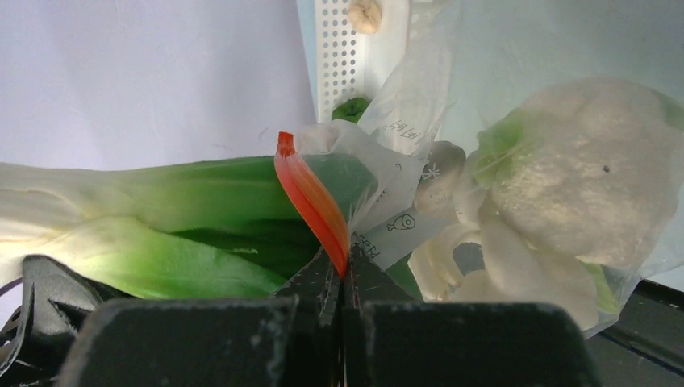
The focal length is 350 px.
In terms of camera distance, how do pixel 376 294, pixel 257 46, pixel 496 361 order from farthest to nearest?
pixel 257 46 → pixel 376 294 → pixel 496 361

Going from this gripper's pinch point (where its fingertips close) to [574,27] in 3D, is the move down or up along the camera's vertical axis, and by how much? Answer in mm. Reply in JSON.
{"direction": "up", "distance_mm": 156}

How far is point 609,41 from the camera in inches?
10.51

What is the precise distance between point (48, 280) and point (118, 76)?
2.006ft

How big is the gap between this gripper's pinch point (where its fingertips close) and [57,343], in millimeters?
180

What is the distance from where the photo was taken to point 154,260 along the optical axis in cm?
14.1

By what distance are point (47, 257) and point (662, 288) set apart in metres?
0.42

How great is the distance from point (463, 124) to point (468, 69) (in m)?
0.06

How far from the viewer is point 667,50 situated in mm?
240

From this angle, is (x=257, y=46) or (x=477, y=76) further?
(x=257, y=46)

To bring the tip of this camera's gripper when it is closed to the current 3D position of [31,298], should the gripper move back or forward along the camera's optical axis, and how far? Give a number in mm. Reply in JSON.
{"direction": "forward", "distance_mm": 21}

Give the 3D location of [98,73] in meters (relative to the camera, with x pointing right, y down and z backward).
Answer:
(-0.449, -0.221, -0.625)

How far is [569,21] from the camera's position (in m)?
0.29

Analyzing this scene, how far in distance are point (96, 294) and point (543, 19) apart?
0.39m

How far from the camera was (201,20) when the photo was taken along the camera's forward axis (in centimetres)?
68.4

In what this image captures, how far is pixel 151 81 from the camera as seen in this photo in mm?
666

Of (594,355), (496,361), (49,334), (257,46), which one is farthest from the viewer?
(257,46)

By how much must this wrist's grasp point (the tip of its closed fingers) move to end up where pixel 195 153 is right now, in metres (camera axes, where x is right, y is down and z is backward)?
(-0.316, -0.105, -0.585)

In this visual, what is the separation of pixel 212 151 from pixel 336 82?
34.6 centimetres

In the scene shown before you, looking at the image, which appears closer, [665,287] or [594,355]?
[665,287]

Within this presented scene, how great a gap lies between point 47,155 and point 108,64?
197 mm

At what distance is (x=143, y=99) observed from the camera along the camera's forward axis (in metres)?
0.67

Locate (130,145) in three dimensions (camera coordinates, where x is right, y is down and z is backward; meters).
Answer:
(-0.420, -0.097, -0.674)

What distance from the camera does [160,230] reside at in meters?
0.14

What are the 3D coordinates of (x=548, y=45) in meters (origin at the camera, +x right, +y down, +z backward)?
(0.182, -0.134, -0.307)

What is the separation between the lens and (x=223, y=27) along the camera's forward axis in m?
0.70

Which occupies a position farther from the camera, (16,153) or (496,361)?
(16,153)
